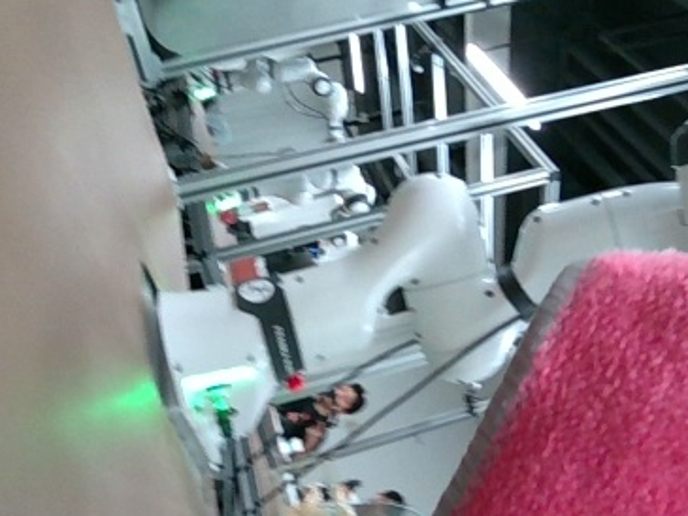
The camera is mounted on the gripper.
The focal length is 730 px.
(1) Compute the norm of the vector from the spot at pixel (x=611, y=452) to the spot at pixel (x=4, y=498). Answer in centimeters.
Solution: 28.6
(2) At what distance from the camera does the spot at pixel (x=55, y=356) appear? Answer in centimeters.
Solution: 45.7
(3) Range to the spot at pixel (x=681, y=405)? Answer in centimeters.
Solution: 14.6
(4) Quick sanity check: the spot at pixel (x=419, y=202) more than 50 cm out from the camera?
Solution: Yes.
